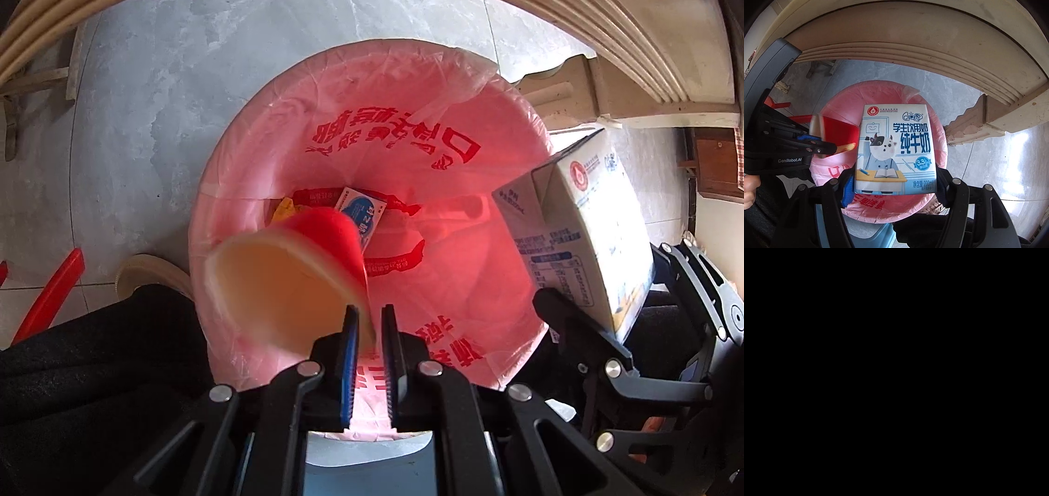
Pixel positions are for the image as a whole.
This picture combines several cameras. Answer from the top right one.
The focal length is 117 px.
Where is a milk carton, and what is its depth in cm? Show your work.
Position in the image: (896, 151)
Endpoints: (858, 149), (934, 149)
Span in the image = 934 - 858 = 76 px
Actual span ~ 6.2 cm
Depth = focal length * actual span / span in the image = 117 * 6.2 / 76 = 9.5 cm
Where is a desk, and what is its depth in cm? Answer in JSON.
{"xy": [915, 38], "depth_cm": 7.4}
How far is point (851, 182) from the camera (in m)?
0.078
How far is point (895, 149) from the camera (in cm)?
9.1
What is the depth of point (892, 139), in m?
0.095
